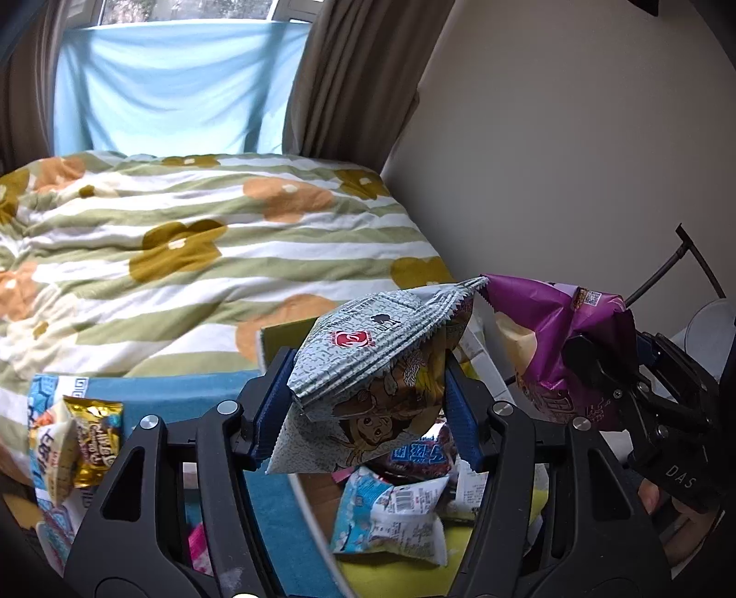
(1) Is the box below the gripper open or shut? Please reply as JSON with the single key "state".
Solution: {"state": "open"}
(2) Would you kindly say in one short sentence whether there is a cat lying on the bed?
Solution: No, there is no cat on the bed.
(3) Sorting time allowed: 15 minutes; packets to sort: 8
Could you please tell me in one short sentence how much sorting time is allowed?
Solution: The sorting time allowed is 15 minutes.
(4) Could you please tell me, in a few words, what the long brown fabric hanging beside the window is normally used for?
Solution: Covering the window
(5) Distance of the point at (305,284) from the lens in inches?
Solution: The point at (305,284) sits about 28.4 inches away.
(6) What's the z-distance of the flowered quilt at (184,239) from the camera in inches?
Solution: The camera is 25.5 inches from the flowered quilt at (184,239).
(7) Depth reading at the point at (398,163) in inches?
Solution: Depth: 50.5 inches.
(8) Find the distance between the point at (325,187) and the camera. In inches, please.
Solution: Estimated at 40.0 inches.
